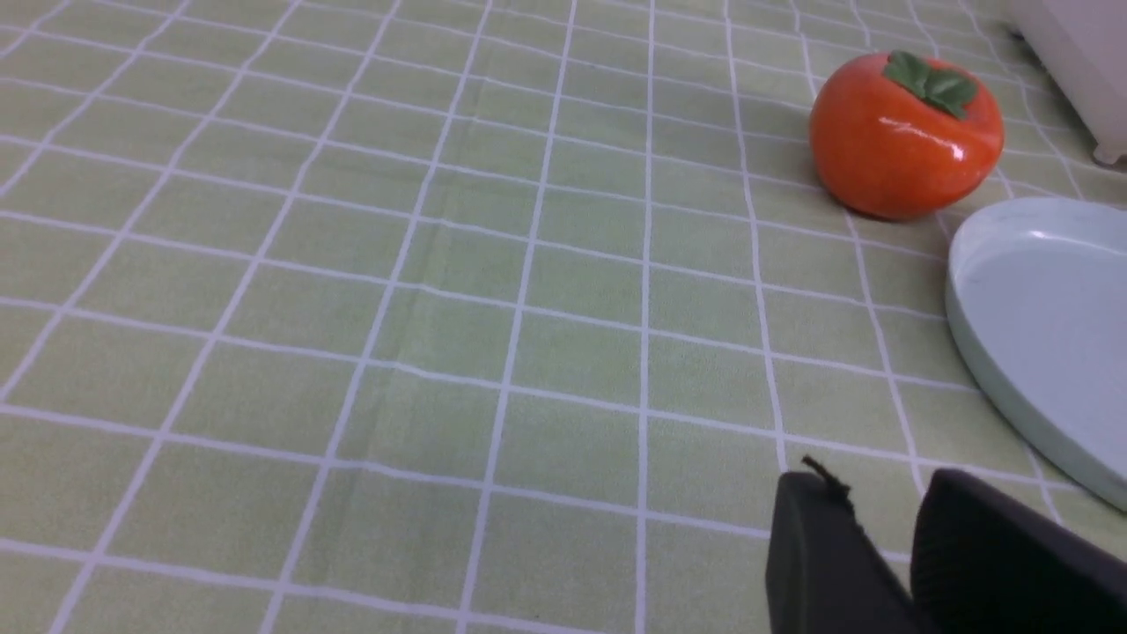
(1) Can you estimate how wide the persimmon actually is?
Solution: 7.6cm.
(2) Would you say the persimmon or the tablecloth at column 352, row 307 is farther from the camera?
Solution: The persimmon.
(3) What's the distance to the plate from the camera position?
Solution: 31.9cm.
